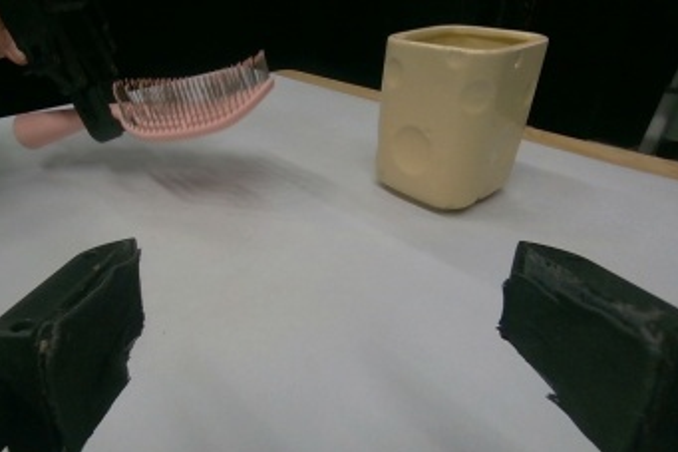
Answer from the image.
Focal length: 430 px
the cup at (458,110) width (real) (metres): 0.098
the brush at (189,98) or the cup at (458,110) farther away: brush
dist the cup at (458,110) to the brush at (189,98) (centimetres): 18.2
